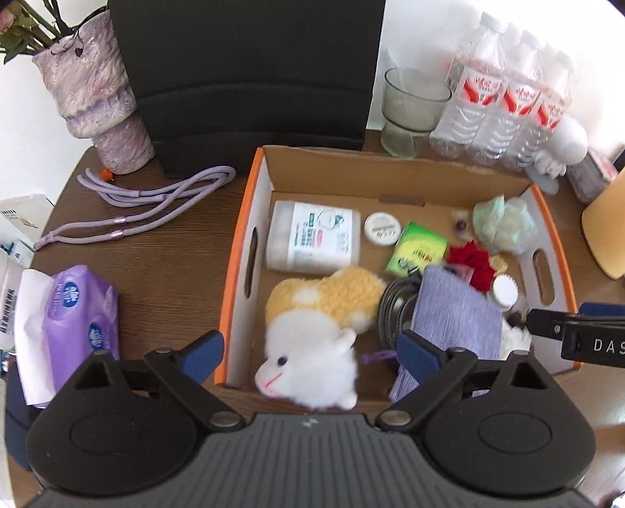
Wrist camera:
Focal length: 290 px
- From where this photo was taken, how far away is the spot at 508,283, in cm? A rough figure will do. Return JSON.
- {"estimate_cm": 27}
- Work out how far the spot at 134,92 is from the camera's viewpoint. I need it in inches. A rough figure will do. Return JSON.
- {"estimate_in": 9}
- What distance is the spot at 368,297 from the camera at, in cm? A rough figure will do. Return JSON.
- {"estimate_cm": 22}
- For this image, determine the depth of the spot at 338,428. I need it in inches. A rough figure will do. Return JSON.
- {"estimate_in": 2}
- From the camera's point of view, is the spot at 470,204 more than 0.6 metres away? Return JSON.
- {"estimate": false}
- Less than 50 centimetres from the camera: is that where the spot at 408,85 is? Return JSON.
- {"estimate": true}
